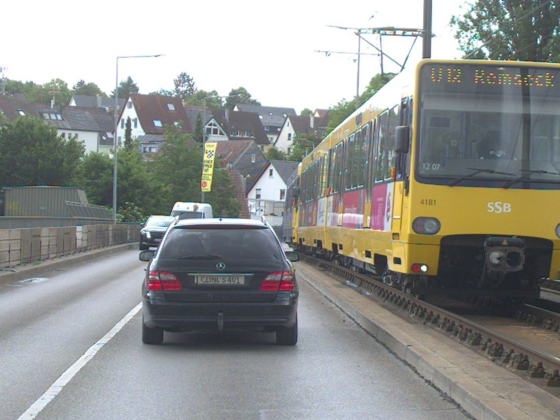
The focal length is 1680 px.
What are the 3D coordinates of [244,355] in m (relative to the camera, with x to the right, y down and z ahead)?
(-0.39, 1.60, 18.54)

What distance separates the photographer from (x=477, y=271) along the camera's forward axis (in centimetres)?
2453

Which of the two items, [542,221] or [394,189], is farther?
[394,189]

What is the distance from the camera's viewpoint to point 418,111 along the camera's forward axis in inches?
964

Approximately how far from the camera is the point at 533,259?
2283 centimetres

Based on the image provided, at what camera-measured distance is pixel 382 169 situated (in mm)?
30065

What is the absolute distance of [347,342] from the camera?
68.0ft

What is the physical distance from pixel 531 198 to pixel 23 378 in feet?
32.7

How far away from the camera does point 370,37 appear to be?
153 feet

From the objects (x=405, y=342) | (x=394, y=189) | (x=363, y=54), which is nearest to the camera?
(x=405, y=342)

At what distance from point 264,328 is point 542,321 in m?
7.15

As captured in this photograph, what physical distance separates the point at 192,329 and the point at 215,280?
1.91 feet

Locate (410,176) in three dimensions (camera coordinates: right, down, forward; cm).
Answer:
(191, -48, 2462)

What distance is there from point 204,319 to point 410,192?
23.8 ft

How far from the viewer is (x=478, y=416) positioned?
12.9m

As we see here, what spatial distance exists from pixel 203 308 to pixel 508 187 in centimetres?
698

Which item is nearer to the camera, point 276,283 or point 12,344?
point 276,283

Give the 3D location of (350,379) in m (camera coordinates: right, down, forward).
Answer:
(0.67, 1.59, 15.85)

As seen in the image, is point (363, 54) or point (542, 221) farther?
point (363, 54)

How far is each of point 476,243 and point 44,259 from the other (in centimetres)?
2121

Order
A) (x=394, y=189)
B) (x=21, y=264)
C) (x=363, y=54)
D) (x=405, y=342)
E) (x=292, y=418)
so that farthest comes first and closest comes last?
(x=363, y=54)
(x=21, y=264)
(x=394, y=189)
(x=405, y=342)
(x=292, y=418)

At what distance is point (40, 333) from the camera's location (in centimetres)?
2138

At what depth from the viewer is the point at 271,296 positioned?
1798 centimetres
